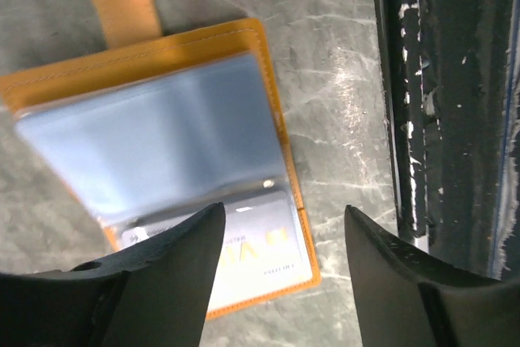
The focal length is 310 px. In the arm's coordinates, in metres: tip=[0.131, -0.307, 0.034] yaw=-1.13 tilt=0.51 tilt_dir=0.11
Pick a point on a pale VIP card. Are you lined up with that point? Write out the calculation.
Pale VIP card: pixel (264, 262)
Spot straight below the gripper: (279, 196)
Gap right in the image: about -0.008 m
Gap up in the image: about -0.041 m
Image right, in the arm's axes = (cos(yaw), sin(yaw)) = (cos(-1.13), sin(-1.13)) = (0.427, -0.904)
Image up, in the arm's axes = (-sin(yaw), cos(yaw)) = (0.904, 0.427)
Move = gap right * image right + gap up * image up = -0.008 * (0.427, -0.904) + (-0.041) * (0.904, 0.427) = (-0.040, -0.010) m
Target = tip + move = (0.131, -0.307) + (-0.040, -0.010) = (0.091, -0.317) m
Distance to move = sqrt((-0.040)^2 + (-0.010)^2) = 0.041 m
Lined up (within 0.02 m)? 0.041 >= 0.02, so no
